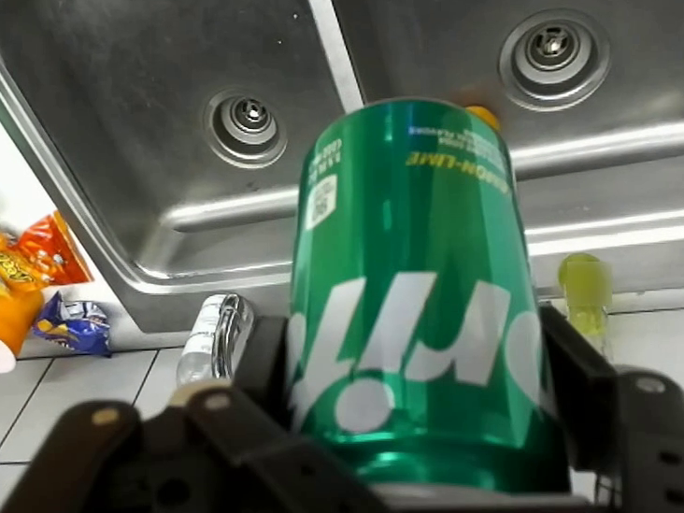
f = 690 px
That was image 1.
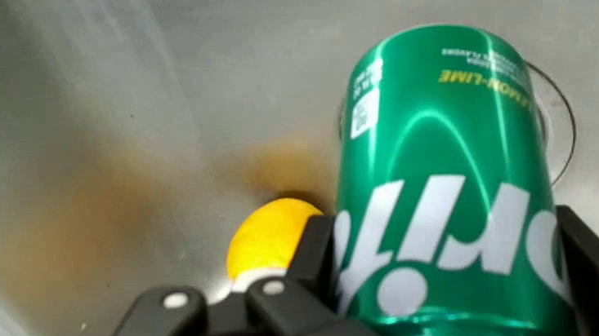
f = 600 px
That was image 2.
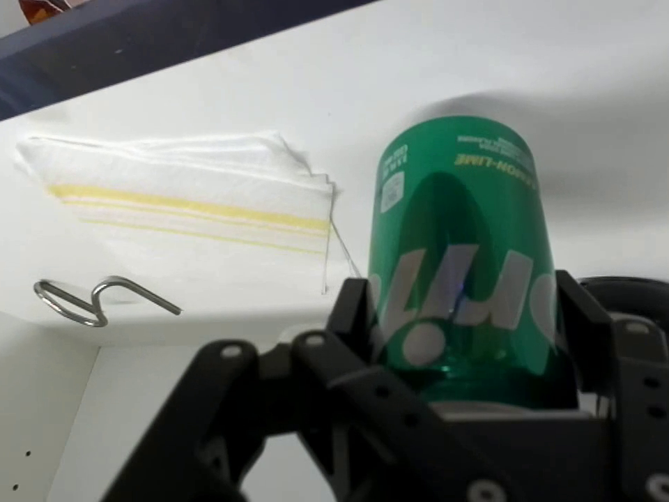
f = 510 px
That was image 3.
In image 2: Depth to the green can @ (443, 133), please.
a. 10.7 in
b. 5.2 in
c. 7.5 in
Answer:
b.
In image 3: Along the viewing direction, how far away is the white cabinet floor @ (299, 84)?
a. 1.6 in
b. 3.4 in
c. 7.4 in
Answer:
c.
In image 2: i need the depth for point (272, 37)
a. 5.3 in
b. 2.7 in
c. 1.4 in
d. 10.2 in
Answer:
d.
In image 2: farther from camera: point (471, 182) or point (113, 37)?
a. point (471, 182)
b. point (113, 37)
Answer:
b.
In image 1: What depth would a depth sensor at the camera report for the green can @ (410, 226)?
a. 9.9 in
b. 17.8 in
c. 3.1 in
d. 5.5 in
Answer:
d.
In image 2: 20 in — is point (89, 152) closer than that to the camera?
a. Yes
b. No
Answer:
a.
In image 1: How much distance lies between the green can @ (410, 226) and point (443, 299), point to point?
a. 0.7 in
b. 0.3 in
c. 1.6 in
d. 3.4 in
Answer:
a.
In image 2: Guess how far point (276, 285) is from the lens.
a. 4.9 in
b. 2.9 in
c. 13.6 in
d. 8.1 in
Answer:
a.
